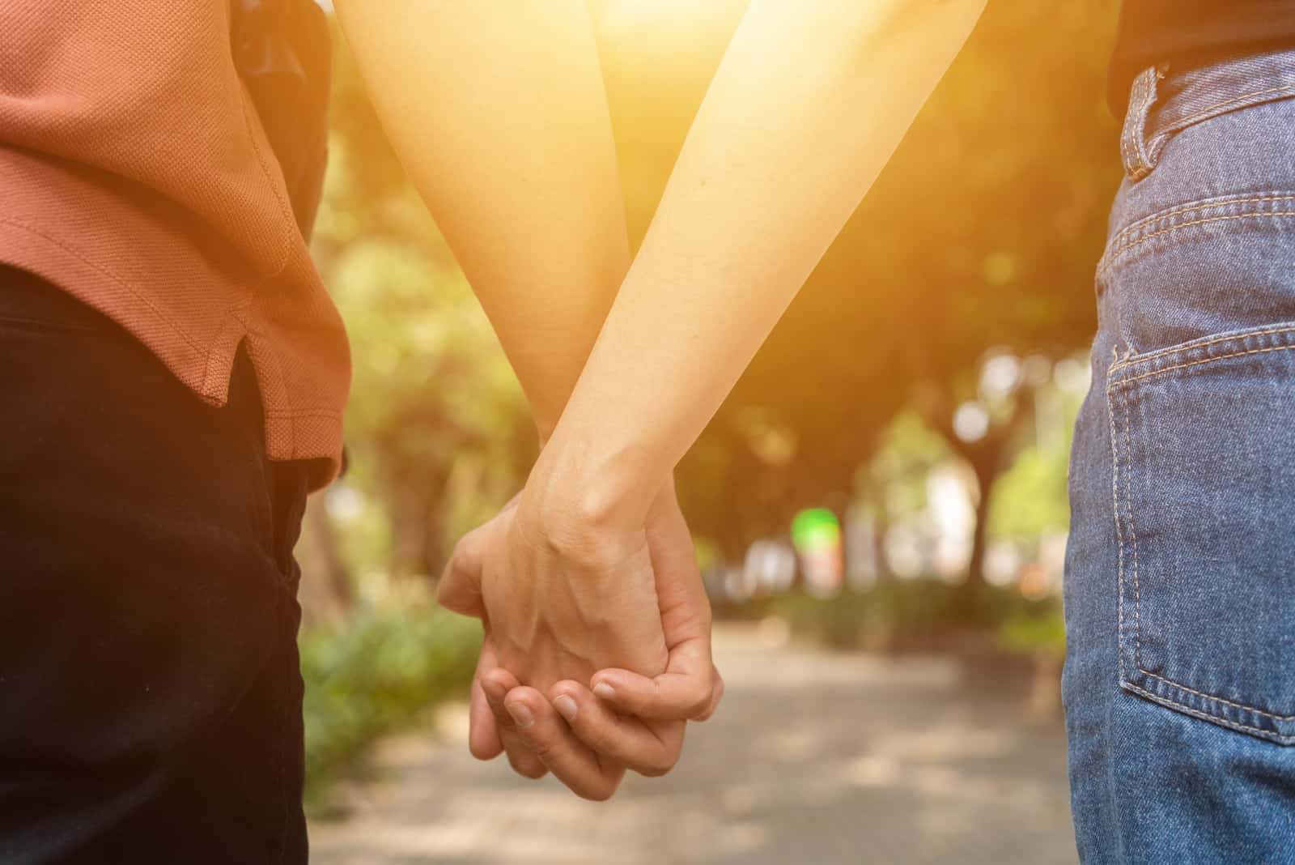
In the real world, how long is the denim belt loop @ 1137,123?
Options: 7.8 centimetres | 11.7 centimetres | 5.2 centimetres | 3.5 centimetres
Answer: 5.2 centimetres
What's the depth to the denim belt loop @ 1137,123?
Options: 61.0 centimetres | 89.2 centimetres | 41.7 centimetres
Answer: 89.2 centimetres
